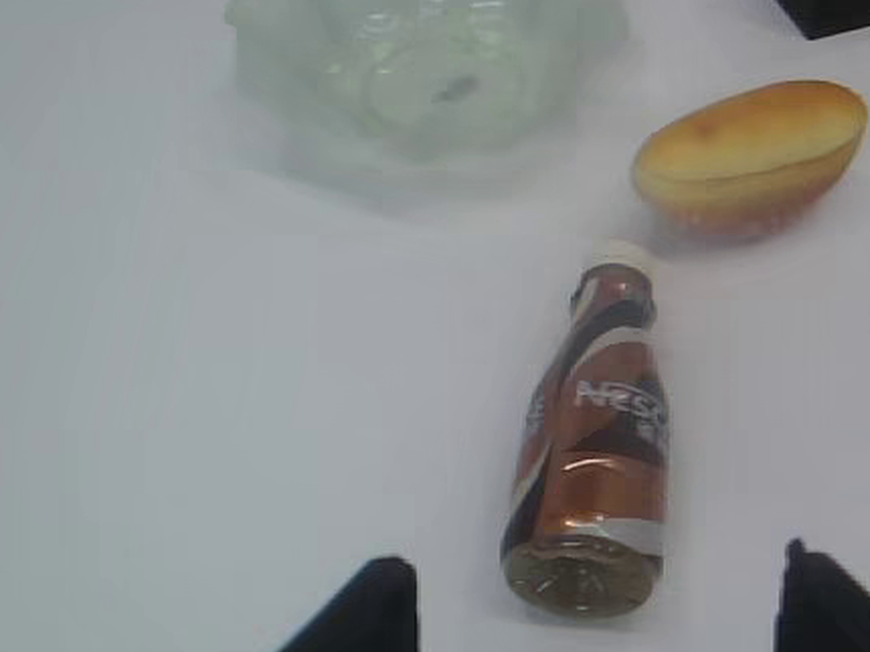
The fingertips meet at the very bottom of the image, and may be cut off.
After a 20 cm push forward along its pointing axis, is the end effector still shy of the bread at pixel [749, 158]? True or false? True
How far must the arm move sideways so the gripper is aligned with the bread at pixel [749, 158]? 72 mm right, approximately.
